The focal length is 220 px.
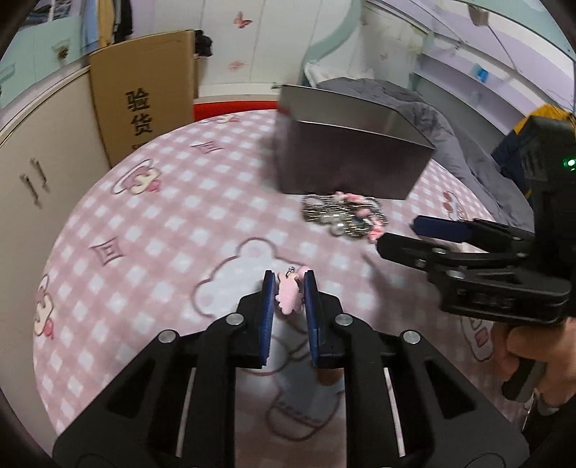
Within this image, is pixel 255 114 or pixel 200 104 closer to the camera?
pixel 255 114

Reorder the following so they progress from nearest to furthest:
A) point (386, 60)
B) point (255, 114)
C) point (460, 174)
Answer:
1. point (255, 114)
2. point (460, 174)
3. point (386, 60)

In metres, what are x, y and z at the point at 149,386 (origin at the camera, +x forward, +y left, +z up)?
(0.041, 0.040, -0.047)

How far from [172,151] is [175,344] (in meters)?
0.203

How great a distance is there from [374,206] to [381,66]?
6.666 feet

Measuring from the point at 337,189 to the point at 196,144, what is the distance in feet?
0.509

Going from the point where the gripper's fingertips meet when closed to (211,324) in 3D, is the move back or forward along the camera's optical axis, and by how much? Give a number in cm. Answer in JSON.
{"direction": "back", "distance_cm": 5.6}

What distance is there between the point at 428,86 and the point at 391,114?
2.141 m

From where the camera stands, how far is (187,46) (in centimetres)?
58.0

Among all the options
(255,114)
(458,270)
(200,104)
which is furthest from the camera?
(200,104)

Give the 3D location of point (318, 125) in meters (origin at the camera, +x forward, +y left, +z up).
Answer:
(0.143, -0.020, 0.067)

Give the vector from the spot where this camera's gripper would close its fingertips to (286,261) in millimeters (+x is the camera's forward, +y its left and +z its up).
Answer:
(17, 2, 9)

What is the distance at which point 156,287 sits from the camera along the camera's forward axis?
117mm

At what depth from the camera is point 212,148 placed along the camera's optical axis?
0.216 meters

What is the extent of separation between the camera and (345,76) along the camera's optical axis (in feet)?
4.836

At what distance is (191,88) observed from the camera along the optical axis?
75.8cm

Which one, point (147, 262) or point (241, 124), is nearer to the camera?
point (147, 262)

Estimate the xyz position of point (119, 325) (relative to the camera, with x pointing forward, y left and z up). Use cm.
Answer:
(9.4, 10.3, -6.2)

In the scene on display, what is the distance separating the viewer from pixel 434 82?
4.654 ft

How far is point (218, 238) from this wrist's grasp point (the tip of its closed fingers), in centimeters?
5.8

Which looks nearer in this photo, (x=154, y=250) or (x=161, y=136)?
(x=154, y=250)

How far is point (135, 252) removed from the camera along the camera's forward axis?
0.127 m

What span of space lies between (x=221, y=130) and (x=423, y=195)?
10.10 inches

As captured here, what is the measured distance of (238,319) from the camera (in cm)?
7.9

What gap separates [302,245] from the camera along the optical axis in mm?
158

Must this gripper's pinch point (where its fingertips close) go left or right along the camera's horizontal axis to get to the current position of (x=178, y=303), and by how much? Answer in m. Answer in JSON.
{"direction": "left", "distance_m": 0.066}

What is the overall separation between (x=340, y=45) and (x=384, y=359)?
1.914m
